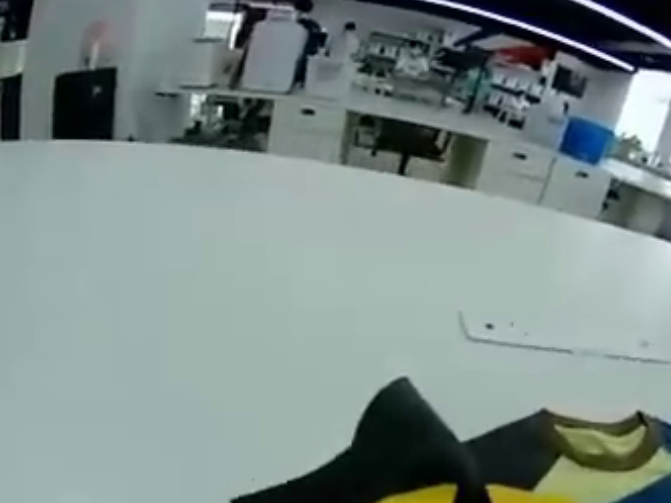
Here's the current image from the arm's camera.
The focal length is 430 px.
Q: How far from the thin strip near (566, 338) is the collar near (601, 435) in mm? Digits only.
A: 169
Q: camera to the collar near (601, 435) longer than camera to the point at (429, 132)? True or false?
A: False.
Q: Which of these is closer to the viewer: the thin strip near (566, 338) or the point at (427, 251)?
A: thin strip near (566, 338)
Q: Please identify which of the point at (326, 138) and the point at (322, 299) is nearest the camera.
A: point at (322, 299)
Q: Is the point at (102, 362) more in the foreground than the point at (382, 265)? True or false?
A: True.
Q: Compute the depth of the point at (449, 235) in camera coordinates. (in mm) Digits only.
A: 686
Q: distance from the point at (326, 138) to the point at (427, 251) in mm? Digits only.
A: 1786
